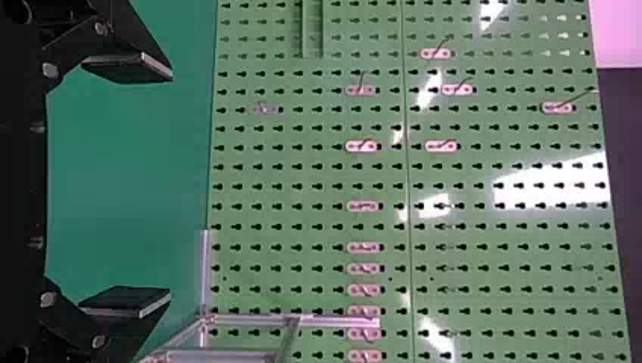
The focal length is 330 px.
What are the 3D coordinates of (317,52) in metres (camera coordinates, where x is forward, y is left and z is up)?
(0.841, 0.008, 0.340)

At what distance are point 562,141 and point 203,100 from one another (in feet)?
2.894

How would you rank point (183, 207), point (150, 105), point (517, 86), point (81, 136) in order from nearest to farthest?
point (81, 136), point (150, 105), point (183, 207), point (517, 86)

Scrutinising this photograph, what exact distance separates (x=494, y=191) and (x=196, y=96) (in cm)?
73.7

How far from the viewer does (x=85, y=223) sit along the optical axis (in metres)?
0.398

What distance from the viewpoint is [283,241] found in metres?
0.778

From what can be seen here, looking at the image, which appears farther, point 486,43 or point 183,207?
point 486,43

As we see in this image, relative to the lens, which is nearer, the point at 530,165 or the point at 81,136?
the point at 81,136

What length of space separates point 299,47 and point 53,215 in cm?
67.0

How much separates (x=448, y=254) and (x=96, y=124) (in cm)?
73.3

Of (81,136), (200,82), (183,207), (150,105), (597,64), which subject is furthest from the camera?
(597,64)

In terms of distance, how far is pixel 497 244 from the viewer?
77.3 centimetres

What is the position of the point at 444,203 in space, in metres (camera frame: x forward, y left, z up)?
(0.786, -0.299, -0.048)

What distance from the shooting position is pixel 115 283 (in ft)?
1.482

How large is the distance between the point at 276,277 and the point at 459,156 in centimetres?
53.1

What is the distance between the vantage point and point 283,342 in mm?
565

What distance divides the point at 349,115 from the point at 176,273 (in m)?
0.524

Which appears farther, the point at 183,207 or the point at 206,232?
the point at 206,232

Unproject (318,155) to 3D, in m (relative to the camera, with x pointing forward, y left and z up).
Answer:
(0.804, 0.004, 0.071)

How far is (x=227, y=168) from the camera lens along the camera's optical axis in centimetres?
80.3

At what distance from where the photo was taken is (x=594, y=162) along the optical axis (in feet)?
2.608

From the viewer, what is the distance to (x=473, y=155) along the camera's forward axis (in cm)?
80.0

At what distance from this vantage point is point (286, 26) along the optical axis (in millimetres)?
852
